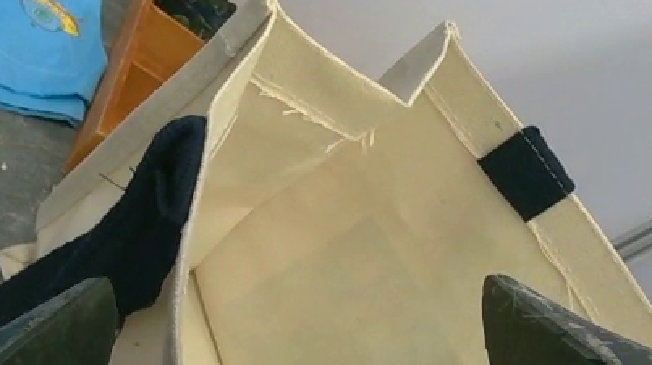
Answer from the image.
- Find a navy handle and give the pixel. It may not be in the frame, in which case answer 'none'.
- <127, 243>
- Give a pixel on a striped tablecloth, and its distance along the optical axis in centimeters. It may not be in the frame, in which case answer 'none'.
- none
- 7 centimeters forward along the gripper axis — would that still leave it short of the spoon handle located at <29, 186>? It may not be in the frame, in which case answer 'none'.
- none
